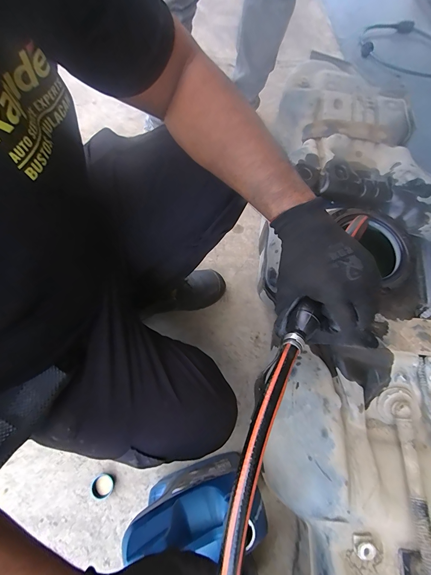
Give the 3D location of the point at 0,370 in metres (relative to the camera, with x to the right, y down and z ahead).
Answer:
(-0.227, 0.088, 0.298)

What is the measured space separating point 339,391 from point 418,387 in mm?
137

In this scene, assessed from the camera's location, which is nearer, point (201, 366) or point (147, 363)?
point (147, 363)

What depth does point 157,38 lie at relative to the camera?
0.900ft

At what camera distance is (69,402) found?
37.1cm

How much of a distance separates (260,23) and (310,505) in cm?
100.1

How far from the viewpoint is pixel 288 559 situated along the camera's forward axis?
0.59 m

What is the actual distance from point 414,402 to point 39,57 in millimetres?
632

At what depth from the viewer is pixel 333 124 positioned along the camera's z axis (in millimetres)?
770

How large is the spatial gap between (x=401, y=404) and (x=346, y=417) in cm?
9.1

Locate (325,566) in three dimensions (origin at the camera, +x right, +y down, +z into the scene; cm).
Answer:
(17.0, 43.2, 43.7)

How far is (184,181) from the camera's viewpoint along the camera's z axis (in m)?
0.42

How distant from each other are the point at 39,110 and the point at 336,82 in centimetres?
98.3

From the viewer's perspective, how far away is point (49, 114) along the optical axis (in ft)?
0.75

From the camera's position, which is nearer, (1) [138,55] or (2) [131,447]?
(1) [138,55]

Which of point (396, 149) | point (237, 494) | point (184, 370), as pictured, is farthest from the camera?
point (396, 149)

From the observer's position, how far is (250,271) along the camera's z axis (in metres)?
0.82

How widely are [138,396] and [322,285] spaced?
0.969 feet

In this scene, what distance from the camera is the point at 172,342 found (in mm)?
488

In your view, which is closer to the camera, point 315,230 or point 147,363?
point 315,230

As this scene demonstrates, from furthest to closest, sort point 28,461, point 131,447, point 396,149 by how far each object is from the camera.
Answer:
point 396,149
point 28,461
point 131,447

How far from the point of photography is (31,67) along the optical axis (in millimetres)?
203

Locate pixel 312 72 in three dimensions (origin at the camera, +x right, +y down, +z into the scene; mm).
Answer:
(316, -700, 917)
